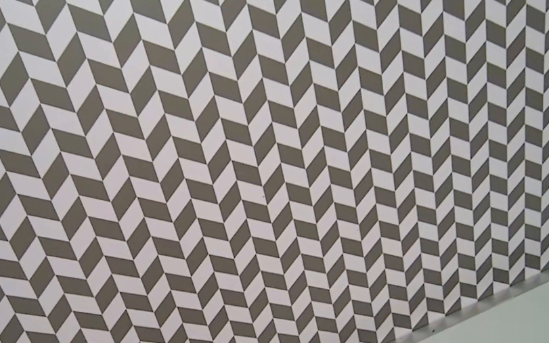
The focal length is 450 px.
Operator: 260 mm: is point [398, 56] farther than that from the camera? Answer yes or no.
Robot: yes
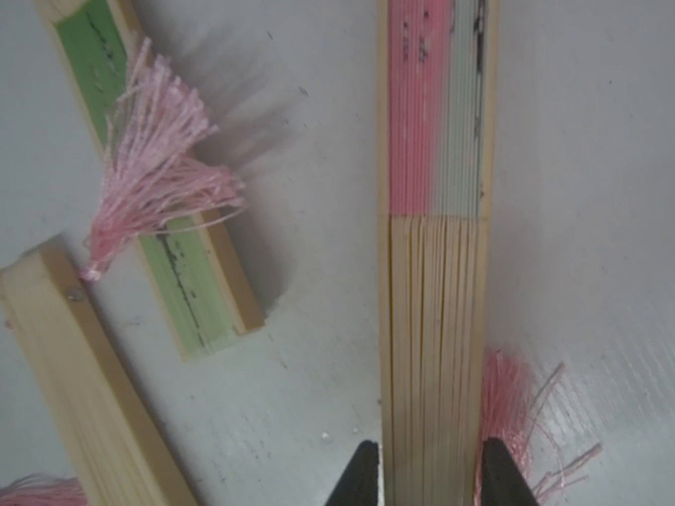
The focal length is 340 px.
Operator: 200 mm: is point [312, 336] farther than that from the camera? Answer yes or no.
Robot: no
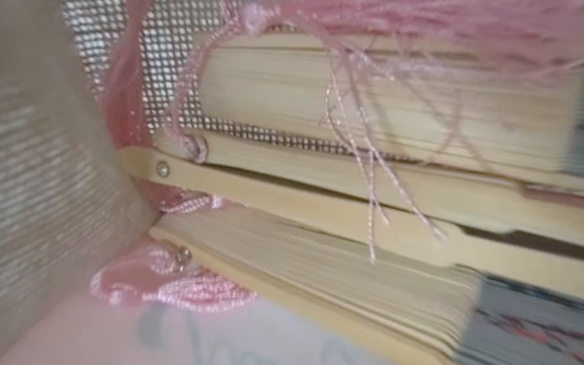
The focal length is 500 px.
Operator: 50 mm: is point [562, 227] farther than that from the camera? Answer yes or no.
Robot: yes
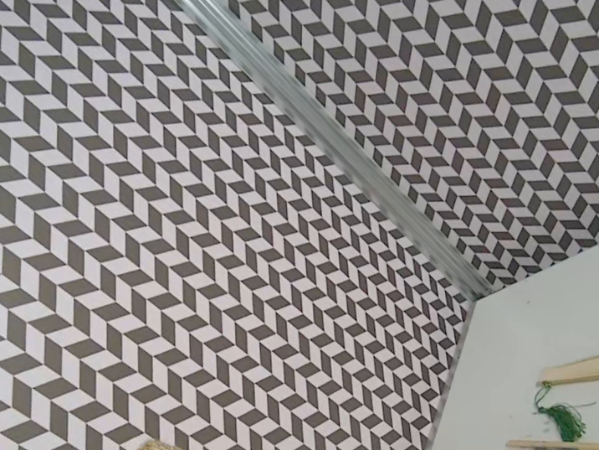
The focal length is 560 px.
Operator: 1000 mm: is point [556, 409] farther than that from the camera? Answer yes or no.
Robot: no
